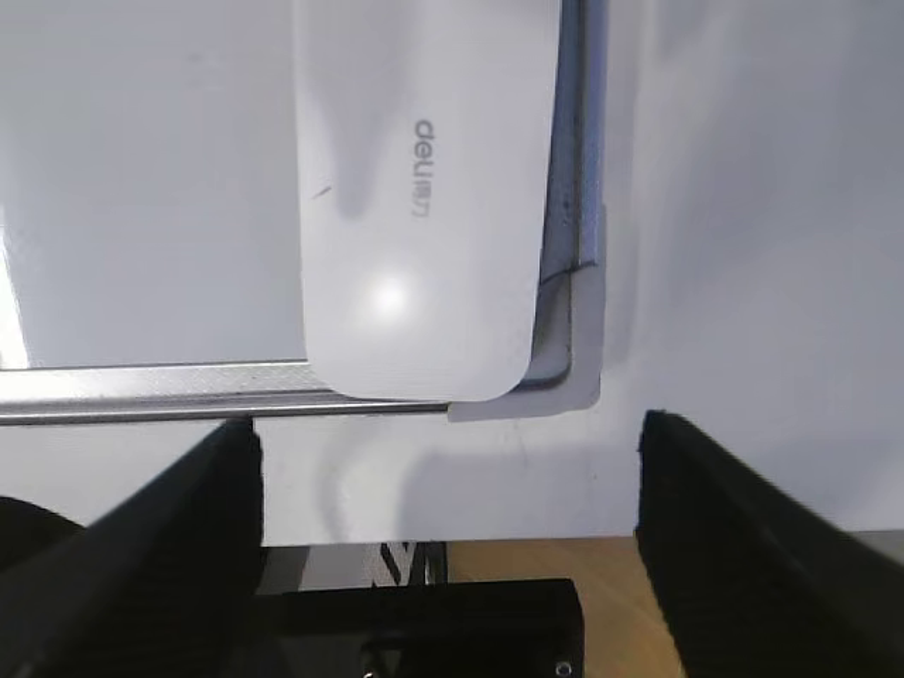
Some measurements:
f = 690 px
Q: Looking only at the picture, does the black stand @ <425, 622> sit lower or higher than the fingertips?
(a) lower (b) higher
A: (a) lower
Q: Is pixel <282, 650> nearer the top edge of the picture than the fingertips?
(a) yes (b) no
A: (b) no
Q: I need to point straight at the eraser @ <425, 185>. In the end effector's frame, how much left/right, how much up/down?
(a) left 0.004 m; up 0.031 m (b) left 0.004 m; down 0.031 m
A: (a) left 0.004 m; up 0.031 m
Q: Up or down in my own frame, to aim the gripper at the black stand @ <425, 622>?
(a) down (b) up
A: (a) down
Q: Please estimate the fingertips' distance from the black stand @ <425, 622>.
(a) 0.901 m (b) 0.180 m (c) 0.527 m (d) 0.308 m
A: (b) 0.180 m
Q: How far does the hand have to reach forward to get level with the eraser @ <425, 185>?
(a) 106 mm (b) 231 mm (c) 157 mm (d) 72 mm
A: (d) 72 mm
